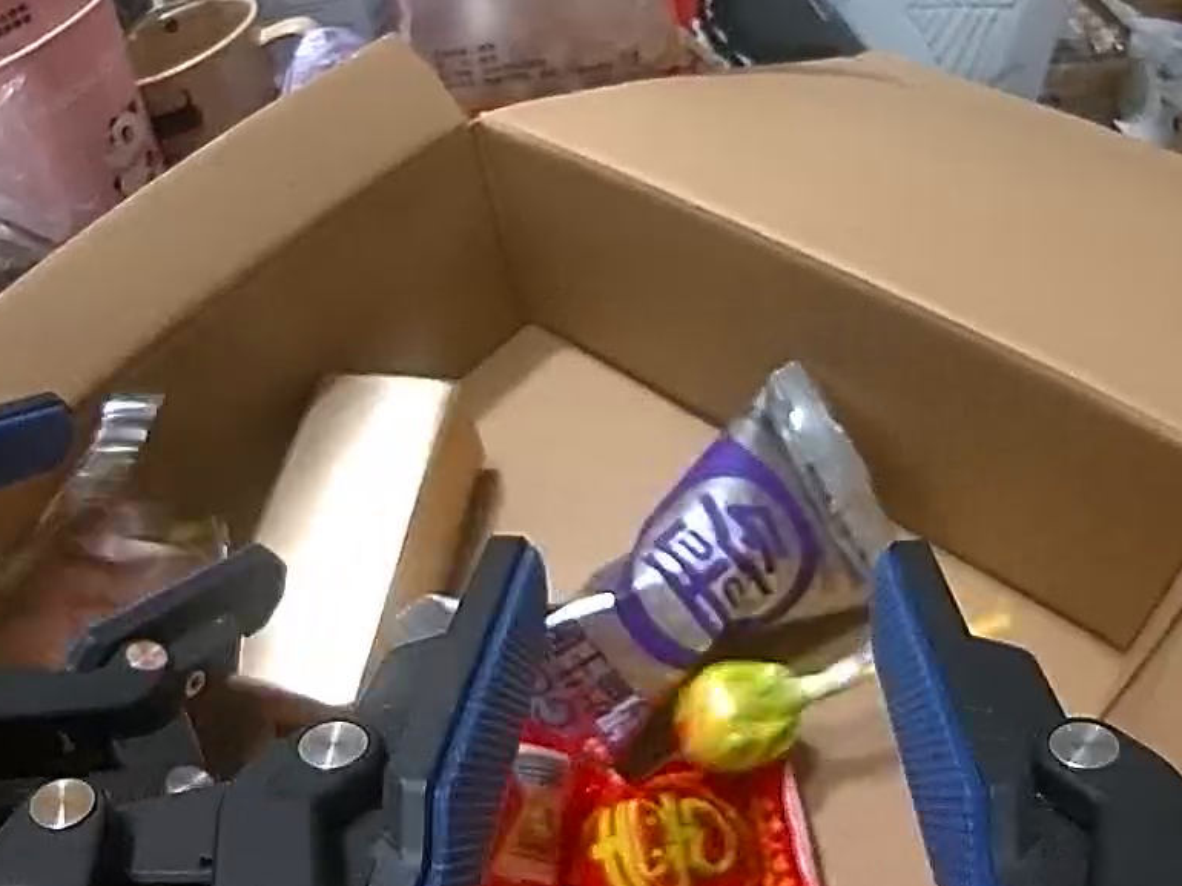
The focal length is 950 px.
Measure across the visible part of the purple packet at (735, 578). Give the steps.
Actual size ≈ 9.1 cm
Opposite edges: (591, 736), (854, 449)
Apparent size = √((854 − 591)² + (736 − 449)²) = 389 px
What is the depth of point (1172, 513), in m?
0.185
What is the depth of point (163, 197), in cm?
21.8
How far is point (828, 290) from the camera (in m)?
0.220
